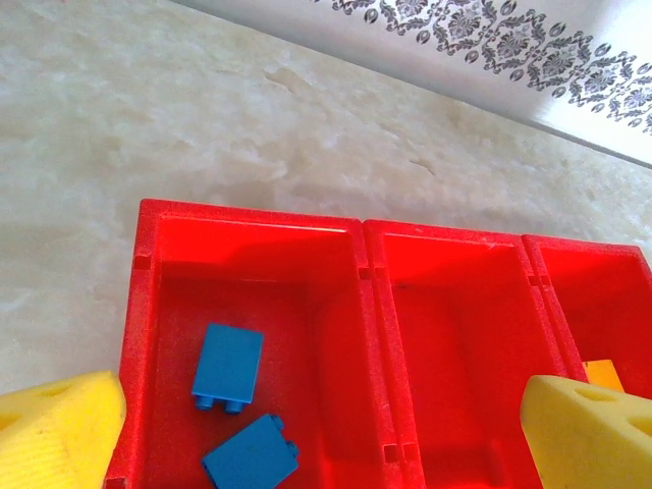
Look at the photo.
Question: Would swinging the camera left bring the blue lego @ <227, 369> closer to the middle of the image?
Answer: yes

Question: Would nudging the blue lego @ <227, 369> a little to the left in the camera's view make the gap between the blue lego @ <227, 369> and the gripper larger or smaller?
Answer: larger

